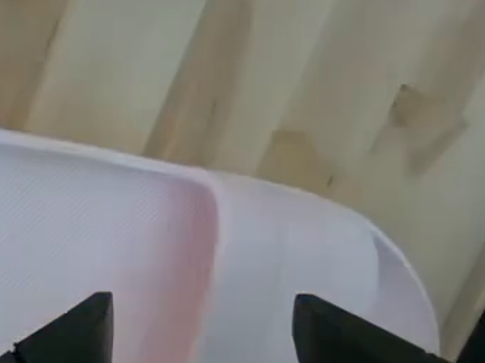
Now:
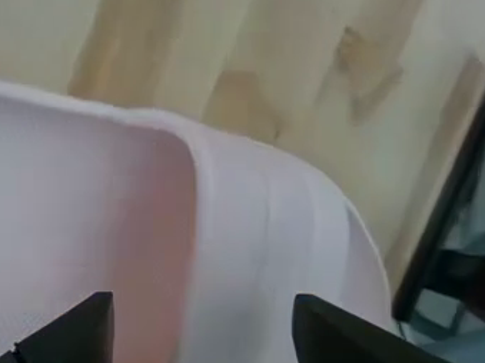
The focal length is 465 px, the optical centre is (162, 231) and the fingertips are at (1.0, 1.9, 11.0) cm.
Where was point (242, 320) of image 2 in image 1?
[259, 330]
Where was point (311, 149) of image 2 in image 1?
[365, 195]
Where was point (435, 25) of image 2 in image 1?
out of view
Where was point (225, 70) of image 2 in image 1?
[279, 130]
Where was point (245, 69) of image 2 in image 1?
[297, 129]
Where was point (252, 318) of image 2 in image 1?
[269, 328]
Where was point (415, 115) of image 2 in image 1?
out of view
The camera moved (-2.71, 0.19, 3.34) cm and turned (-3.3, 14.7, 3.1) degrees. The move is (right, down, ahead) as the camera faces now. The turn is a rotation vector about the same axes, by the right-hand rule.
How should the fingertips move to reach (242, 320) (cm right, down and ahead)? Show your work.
In image 1: (259, 330)
Lens distortion: small
With the camera's turn undone = (259, 330) rotated by (3.3, -14.7, -3.1) degrees = (142, 298)
Shift in x = 142 − 242 = -100 px
Pixels from centre = 142 − 162 = -20 px
Depth = (focal length × move right − pixels from centre × move ahead) / shift = (465 × (-2.71) − (-20) × 3.34) / (-100) = (-1260.15 − (-66.8)) / (-100) = -1193.35 / (-100) = 11.9 cm
Right of the camera = (x − centre x) × depth / focal length = (242 − 162) × 11.9 / 465 = 2.0 cm
Down from the camera = (y − centre y) × depth / focal length = (320 − 231) × 11.9 / 465 = 2.3 cm
Offset = (right, down, depth) − fingertips = (2.0, 2.3, 11.9) − (1.0, 1.9, 11.0) = (1.0, 0.4, 0.9) cm
Between the fingers? maybe
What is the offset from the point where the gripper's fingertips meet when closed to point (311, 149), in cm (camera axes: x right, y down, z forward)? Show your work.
In image 1: (365, 195)
Lens distortion: small
With the camera's turn undone = (365, 195) rotated by (3.3, -14.7, -3.1) degrees = (233, 164)
Shift in x = 233 − 311 = -78 px
Pixels from centre = 233 − 162 = 71 px
Depth = (focal length × move right − pixels from centre × move ahead) / shift = (465 × (-2.71) − 71 × 3.34) / (-78) = (-1260.15 − 237.14) / (-78) = -1497.29 / (-78) = 19.2 cm
Right of the camera = (x − centre x) × depth / focal length = (311 − 162) × 19.2 / 465 = 6.2 cm
Down from the camera = (y − centre y) × depth / focal length = (149 − 231) × 19.2 / 465 = -3.4 cm
Offset = (right, down, depth) − fingertips = (6.2, -3.4, 19.2) − (1.0, 1.9, 11.0) = (5.2, -5.3, 8.2) cm
Between the fingers? no
